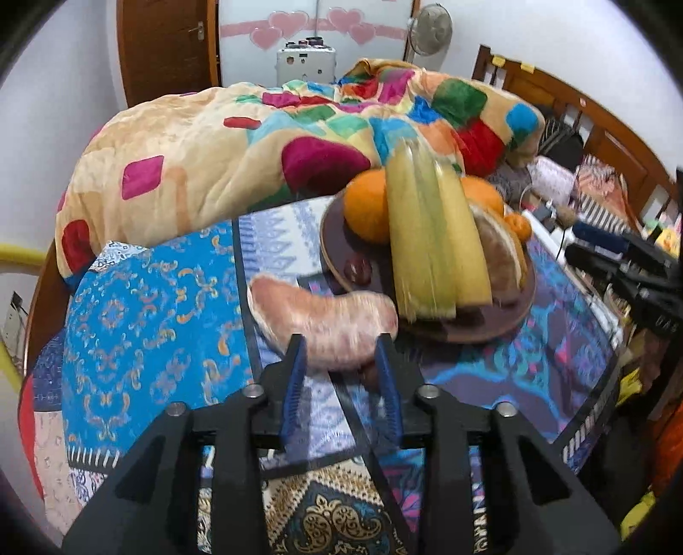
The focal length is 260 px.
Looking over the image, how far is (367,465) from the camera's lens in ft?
0.385

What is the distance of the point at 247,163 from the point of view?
14.34 inches

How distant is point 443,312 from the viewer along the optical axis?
0.131 metres

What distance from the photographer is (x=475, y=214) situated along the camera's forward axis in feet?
0.579

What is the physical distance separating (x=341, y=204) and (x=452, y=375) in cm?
16.8

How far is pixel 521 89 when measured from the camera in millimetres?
887

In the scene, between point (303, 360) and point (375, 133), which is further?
point (375, 133)

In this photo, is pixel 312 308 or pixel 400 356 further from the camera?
pixel 312 308

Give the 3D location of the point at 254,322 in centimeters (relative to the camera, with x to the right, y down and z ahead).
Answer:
(-6.1, 3.3, 17.4)

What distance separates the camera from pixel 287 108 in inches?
25.44

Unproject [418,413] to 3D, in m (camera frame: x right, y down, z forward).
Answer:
(0.023, 0.042, 0.070)

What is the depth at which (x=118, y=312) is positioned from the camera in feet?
0.539

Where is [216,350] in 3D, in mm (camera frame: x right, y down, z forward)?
(-85, 51, 158)

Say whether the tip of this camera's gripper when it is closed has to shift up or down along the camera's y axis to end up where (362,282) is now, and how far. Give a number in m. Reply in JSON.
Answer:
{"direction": "up", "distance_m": 0.030}

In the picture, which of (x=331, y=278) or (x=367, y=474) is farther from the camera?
(x=331, y=278)

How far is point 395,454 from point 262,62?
206.8 cm

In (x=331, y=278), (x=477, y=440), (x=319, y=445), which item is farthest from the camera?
(x=331, y=278)

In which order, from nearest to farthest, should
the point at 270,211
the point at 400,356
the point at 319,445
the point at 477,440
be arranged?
the point at 477,440 < the point at 400,356 < the point at 319,445 < the point at 270,211

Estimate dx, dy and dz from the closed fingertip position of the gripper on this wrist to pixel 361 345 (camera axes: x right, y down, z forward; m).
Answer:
(0.011, 0.003, 0.006)

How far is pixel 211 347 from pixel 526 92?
5.383 ft

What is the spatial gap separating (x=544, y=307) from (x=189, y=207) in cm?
47.7

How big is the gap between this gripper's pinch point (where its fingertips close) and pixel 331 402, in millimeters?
42

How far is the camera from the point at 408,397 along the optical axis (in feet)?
0.252

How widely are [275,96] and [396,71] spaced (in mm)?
418

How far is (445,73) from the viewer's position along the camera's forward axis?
1367 mm

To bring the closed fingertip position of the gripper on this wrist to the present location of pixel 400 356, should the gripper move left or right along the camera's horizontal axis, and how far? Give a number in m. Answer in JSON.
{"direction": "right", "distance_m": 0.023}

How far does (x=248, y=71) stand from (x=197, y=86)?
2.426ft
